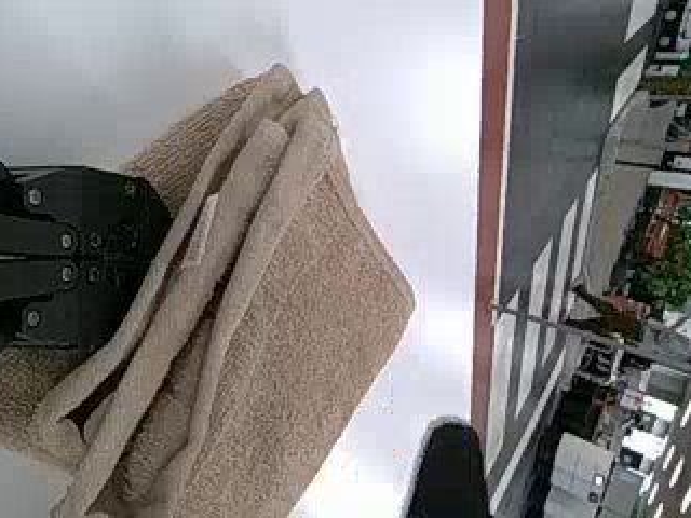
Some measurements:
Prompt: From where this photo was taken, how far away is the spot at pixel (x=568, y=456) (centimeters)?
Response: roughly 772.4 cm

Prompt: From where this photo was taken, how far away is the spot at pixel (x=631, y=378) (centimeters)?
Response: roughly 962.2 cm

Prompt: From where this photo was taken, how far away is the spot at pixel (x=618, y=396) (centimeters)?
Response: roughly 933.7 cm

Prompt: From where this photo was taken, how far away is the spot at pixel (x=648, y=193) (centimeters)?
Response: roughly 1159.8 cm

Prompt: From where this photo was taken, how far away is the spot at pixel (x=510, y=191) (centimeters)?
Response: roughly 334.8 cm

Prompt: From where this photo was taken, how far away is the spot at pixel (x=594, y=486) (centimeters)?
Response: roughly 746.2 cm

